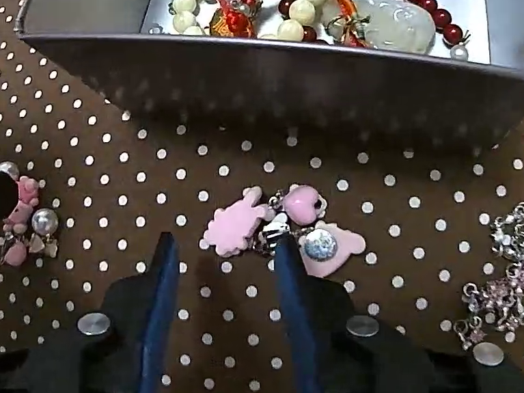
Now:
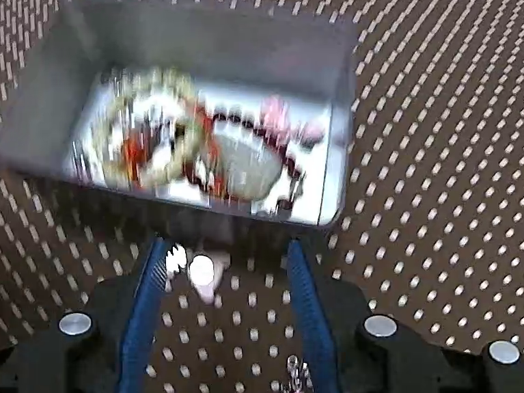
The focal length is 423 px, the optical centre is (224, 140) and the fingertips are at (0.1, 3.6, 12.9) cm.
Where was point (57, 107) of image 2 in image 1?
out of view
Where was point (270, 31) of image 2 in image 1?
out of view
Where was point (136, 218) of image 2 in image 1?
[247, 113]
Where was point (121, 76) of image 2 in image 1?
out of view
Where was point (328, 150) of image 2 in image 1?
[490, 6]
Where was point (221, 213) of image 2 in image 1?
[384, 57]
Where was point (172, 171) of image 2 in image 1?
[290, 35]
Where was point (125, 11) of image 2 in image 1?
out of view
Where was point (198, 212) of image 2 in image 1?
[345, 59]
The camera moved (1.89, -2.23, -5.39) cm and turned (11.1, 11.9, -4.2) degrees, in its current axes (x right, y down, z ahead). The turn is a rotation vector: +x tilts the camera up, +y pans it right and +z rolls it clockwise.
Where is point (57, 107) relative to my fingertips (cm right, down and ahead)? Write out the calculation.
In image 1: out of view, so can't triangulate
Depth ≈ 20.9 cm
Right of the camera ≈ -8.8 cm
Down from the camera ≈ -1.7 cm
From the fingertips = (right, down, depth) − fingertips = (-8.8, -1.7, 20.9) − (0.1, 3.6, 12.9) = (-8.9, -5.3, 8.0) cm
If I closed now, would that point be between the fingertips? no
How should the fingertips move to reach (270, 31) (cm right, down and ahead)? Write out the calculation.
In image 1: out of view, so can't triangulate
Depth ≈ 19.0 cm
Right of the camera = (x − centre x) × depth ÷ focal length = (270 − 224) × 19.0 ÷ 423 = 2.1 cm
Down from the camera = (y − centre y) × depth ÷ focal length = (31 − 140) × 19.0 ÷ 423 = -4.9 cm
From the fingertips = (right, down, depth) − fingertips = (2.1, -4.9, 19.0) − (0.1, 3.6, 12.9) = (2.0, -8.5, 6.1) cm
If I closed now, would that point be between the fingertips? no
